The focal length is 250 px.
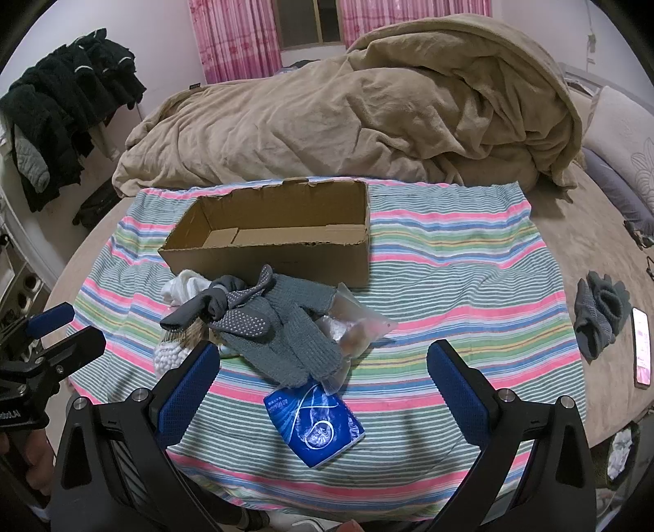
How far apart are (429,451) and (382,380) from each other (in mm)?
84

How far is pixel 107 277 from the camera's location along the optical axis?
1.098ft

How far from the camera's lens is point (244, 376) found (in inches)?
8.59

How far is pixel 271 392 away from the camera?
0.679 feet

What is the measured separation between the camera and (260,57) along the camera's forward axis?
1868 millimetres

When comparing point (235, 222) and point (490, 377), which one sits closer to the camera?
point (490, 377)

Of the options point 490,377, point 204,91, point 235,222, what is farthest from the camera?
point 204,91

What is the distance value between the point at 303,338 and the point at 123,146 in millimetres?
1985

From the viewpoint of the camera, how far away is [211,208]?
14.10 inches

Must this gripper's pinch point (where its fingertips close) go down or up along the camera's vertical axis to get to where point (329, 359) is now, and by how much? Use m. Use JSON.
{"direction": "down", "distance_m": 0.030}

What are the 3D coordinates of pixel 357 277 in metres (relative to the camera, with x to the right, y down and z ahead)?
(0.035, 0.009, 0.259)

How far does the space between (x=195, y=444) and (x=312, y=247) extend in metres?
0.226

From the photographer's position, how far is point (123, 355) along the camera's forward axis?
23.0 cm

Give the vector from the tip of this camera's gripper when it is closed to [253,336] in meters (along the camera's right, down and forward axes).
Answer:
(-0.056, 0.016, 0.057)

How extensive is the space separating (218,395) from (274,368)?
0.083m

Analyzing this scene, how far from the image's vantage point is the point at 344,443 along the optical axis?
0.534 feet

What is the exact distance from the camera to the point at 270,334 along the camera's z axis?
0.654 ft

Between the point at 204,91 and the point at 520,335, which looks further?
the point at 204,91

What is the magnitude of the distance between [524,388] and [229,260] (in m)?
0.352

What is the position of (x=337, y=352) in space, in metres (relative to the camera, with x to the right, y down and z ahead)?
(0.011, 0.062, 0.179)

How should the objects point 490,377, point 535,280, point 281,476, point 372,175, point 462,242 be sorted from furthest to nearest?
point 372,175, point 462,242, point 535,280, point 490,377, point 281,476

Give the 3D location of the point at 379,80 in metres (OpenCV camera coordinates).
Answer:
(0.101, -0.337, 0.352)

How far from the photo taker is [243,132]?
0.456m

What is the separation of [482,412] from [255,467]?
0.678ft

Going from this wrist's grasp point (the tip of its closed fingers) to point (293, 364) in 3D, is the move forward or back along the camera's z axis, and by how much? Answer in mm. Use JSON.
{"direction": "forward", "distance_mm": 58}

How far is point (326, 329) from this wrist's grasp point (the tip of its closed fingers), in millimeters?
77

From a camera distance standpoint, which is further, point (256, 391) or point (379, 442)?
point (256, 391)
